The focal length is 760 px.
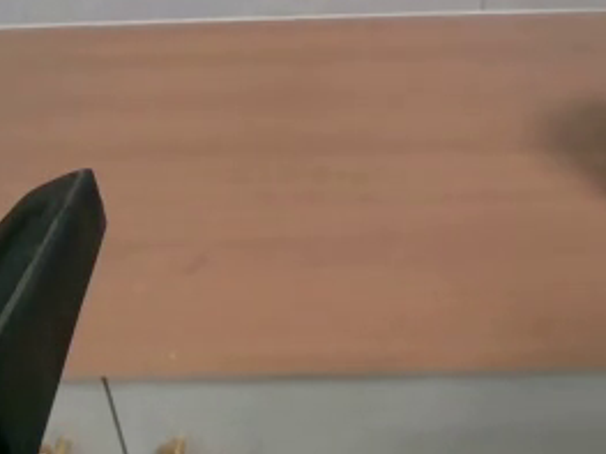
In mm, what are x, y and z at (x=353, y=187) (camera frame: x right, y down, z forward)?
(39, -31, 574)

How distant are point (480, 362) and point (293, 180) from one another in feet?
0.748

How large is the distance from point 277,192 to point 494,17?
46.8 cm

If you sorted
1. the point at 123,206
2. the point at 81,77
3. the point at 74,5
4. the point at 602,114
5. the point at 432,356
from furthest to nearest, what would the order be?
1. the point at 74,5
2. the point at 81,77
3. the point at 602,114
4. the point at 123,206
5. the point at 432,356

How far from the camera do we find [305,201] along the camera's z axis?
22.09 inches

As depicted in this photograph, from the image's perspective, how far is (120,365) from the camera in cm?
42.9

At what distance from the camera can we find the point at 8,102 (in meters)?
0.735

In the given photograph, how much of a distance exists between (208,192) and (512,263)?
23.4 cm

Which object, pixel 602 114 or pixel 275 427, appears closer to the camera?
pixel 275 427

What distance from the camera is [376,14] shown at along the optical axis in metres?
0.913

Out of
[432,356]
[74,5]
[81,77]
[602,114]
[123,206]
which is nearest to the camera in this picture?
[432,356]

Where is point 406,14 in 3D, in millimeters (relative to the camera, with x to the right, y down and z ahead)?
(128, -262, 912)

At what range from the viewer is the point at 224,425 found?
47.9cm

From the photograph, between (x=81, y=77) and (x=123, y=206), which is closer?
(x=123, y=206)

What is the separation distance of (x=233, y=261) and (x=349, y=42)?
0.416 m

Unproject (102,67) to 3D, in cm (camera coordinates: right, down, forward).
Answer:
(-21.3, -17.0, 80.0)

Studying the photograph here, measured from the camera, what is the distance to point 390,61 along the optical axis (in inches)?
30.89

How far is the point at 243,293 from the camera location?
0.474 metres

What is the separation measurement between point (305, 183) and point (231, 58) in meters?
0.278

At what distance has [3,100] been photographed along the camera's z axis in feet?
2.429

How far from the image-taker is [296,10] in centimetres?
91.2

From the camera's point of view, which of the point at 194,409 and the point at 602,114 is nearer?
the point at 194,409

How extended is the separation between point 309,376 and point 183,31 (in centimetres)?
56.5
